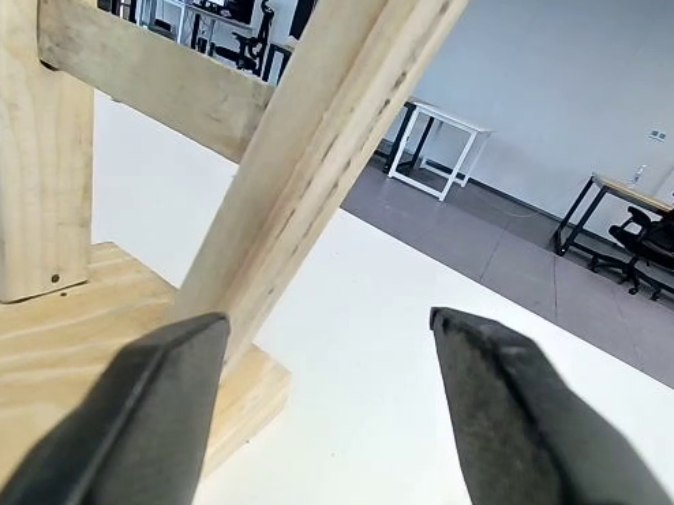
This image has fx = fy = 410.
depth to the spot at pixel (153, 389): 0.066 meters
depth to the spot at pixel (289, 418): 0.233 meters
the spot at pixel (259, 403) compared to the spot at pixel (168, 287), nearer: the spot at pixel (259, 403)
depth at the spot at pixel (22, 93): 0.172 meters
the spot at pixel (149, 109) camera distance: 0.162 meters
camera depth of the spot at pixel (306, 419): 0.236 meters
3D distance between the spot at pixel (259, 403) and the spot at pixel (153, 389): 0.156 meters
